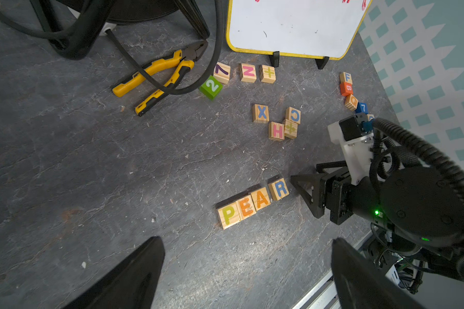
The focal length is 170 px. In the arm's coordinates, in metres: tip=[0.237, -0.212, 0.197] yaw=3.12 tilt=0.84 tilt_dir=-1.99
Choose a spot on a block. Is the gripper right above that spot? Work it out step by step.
Block: pixel (259, 110)
Going straight down, the gripper lands at: (197, 220)
Gap right in the picture ≈ 0.102 m
Gap up in the picture ≈ 0.184 m
Picture right, in the arm's axes = (cos(yaw), sin(yaw)) = (cos(3.12), sin(3.12)) = (-1.000, 0.022)
Picture up, in the arm's axes = (-sin(yaw), cos(yaw)) = (-0.022, -1.000)
Move = gap right × picture right + gap up × picture up = 0.102 × (-1.000, 0.022) + 0.184 × (-0.022, -1.000) = (-0.106, -0.182) m
New position = tip + move = (0.237, -0.212) + (-0.106, -0.182) = (0.131, -0.394) m
Length of the move = √((-0.106)² + (-0.182)²) = 0.211 m
Lined up (within 0.02 m)? 0.211 ≥ 0.02, so no
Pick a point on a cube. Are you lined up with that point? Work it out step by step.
Cube: pixel (211, 87)
Going straight down, the gripper lands at: (197, 220)
Gap right in the picture ≈ 0.008 m
Gap up in the picture ≈ 0.204 m
Picture right, in the arm's axes = (cos(yaw), sin(yaw)) = (cos(3.12), sin(3.12)) = (-1.000, 0.022)
Picture up, in the arm's axes = (-sin(yaw), cos(yaw)) = (-0.022, -1.000)
Move = gap right × picture right + gap up × picture up = 0.008 × (-1.000, 0.022) + 0.204 × (-0.022, -1.000) = (-0.012, -0.204) m
New position = tip + move = (0.237, -0.212) + (-0.012, -0.204) = (0.225, -0.416) m
Length of the move = √((-0.012)² + (-0.204)²) = 0.204 m
Lined up (within 0.02 m)? 0.204 ≥ 0.02, so no
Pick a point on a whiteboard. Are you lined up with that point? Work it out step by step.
Whiteboard: pixel (299, 28)
Going straight down, the gripper lands at: (197, 220)
Gap right in the picture ≈ 0.170 m
Gap up in the picture ≈ 0.346 m
Picture right, in the arm's axes = (cos(yaw), sin(yaw)) = (cos(3.12), sin(3.12)) = (-1.000, 0.022)
Picture up, in the arm's axes = (-sin(yaw), cos(yaw)) = (-0.022, -1.000)
Move = gap right × picture right + gap up × picture up = 0.170 × (-1.000, 0.022) + 0.346 × (-0.022, -1.000) = (-0.178, -0.342) m
New position = tip + move = (0.237, -0.212) + (-0.178, -0.342) = (0.059, -0.554) m
Length of the move = √((-0.178)² + (-0.342)²) = 0.386 m
Lined up (within 0.02 m)? 0.386 ≥ 0.02, so no
